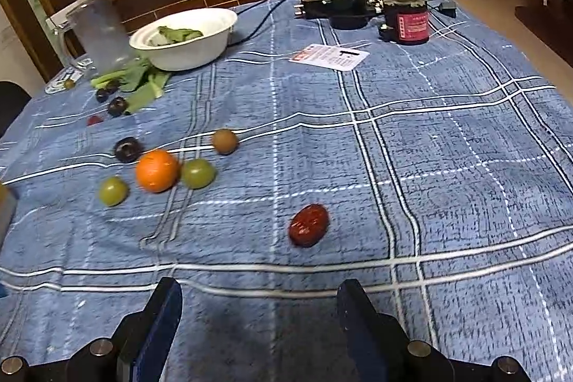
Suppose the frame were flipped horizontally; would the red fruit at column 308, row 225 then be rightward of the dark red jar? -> yes
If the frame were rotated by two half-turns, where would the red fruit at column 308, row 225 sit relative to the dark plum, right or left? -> right
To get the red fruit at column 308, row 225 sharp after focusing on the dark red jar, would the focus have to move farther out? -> no
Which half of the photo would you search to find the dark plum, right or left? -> left
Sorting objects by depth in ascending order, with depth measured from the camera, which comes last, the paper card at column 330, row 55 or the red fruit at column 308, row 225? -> the paper card
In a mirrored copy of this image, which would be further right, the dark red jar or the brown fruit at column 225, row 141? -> the brown fruit
